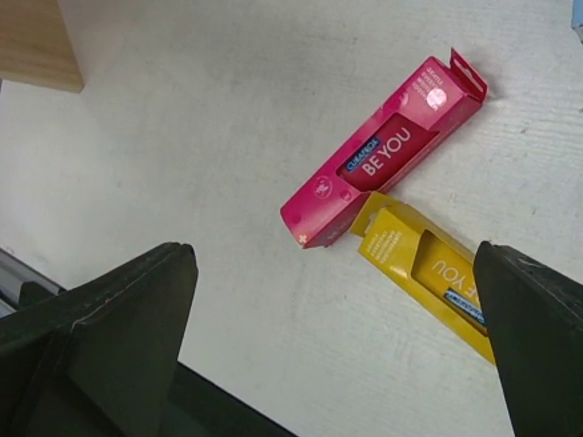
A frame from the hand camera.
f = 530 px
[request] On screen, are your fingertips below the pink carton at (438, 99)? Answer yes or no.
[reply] Yes.
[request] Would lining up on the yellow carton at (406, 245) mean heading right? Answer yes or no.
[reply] yes
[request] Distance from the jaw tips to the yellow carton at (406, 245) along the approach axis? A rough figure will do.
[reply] The yellow carton at (406, 245): 11 cm.
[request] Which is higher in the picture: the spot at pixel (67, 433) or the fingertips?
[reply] The fingertips are higher in the picture.
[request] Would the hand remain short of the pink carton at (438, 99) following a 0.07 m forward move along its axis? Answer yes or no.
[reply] yes
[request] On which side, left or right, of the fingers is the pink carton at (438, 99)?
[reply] For the pink carton at (438, 99), it's right.
